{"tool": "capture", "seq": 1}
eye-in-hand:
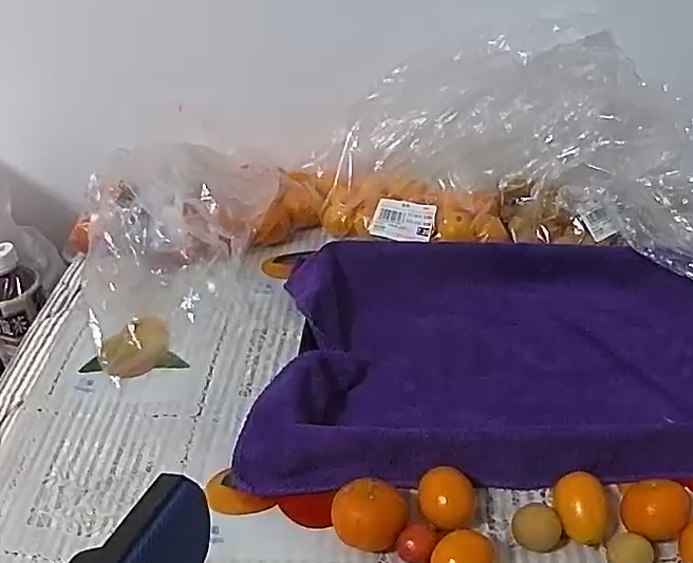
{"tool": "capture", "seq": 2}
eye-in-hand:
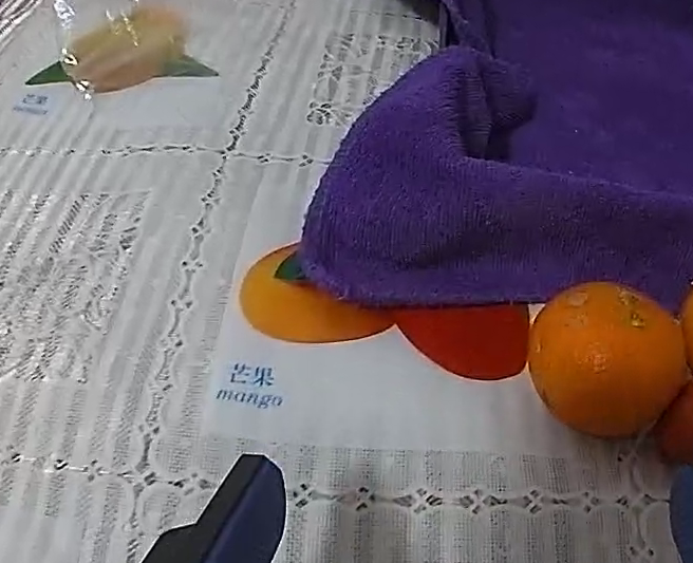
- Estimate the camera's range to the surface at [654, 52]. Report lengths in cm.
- 29.6 centimetres.
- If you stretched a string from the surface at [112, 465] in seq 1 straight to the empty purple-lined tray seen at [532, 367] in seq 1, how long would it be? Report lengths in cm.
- 29.6 centimetres.
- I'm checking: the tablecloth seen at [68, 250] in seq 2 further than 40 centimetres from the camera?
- No.
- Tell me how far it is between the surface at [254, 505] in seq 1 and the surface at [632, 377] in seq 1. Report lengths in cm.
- 27.0 centimetres.
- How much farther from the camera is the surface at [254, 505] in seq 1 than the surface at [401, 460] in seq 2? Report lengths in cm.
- 20.7 centimetres.
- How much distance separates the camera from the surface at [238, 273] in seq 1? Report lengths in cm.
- 55.8 centimetres.
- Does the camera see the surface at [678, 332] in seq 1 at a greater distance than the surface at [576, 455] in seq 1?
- Yes.
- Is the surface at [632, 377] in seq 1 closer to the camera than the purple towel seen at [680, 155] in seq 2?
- No.
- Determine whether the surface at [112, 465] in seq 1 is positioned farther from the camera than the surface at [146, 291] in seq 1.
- No.
